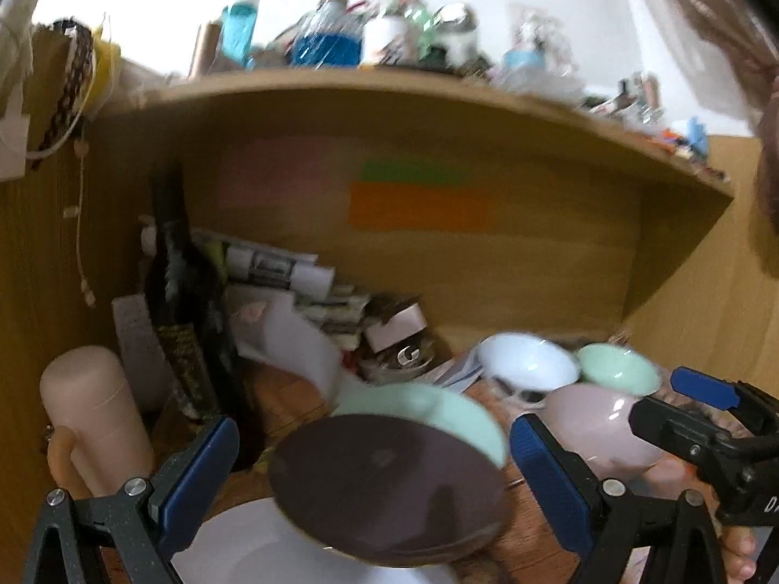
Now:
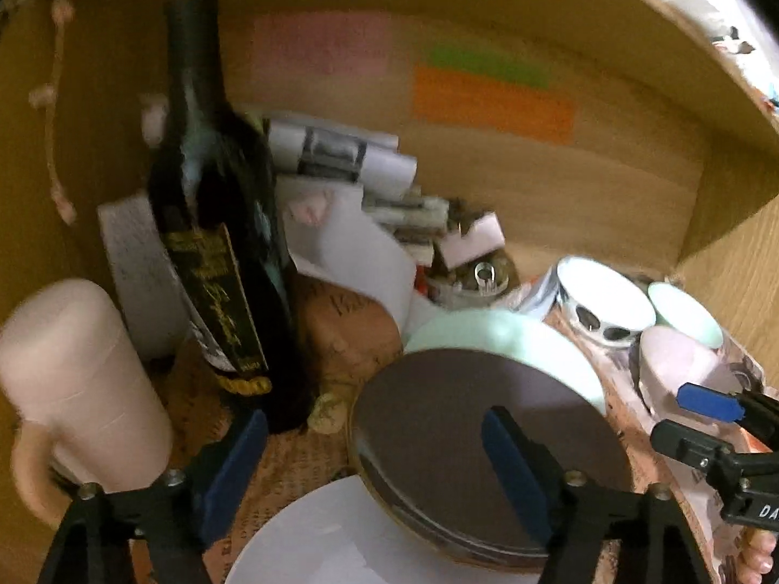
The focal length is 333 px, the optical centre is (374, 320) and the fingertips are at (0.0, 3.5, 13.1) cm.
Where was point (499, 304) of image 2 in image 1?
[420, 379]
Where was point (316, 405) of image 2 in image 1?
[261, 453]
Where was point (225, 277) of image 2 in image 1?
[192, 355]
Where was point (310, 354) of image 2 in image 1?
[256, 415]
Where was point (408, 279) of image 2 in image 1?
[332, 362]
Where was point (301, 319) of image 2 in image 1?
[248, 389]
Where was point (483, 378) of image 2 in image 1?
[393, 436]
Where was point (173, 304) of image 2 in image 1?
[160, 370]
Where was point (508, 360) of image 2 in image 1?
[419, 425]
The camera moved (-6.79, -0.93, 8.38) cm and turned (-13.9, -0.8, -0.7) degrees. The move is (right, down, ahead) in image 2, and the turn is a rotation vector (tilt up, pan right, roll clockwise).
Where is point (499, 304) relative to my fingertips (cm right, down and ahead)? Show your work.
In image 1: (420, 379)
Lens distortion: too large to triangulate
Estimated depth ≈ 33.5 cm
Right of the camera ≈ 13.2 cm
Down from the camera ≈ -1.7 cm
Offset = (right, down, depth) - fingertips = (13.2, -1.7, 33.5) - (0.0, 3.5, 13.1) = (13.2, -5.2, 20.4) cm
Is that point where the fingertips would close? no
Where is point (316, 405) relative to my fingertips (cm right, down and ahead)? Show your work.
In image 1: (261, 453)
Lens distortion: too large to triangulate
Estimated depth ≈ 25.3 cm
Right of the camera ≈ -4.6 cm
Down from the camera ≈ 6.7 cm
Offset = (right, down, depth) - fingertips = (-4.6, 6.7, 25.3) - (0.0, 3.5, 13.1) = (-4.6, 3.2, 12.2) cm
Is that point where the fingertips would close? no
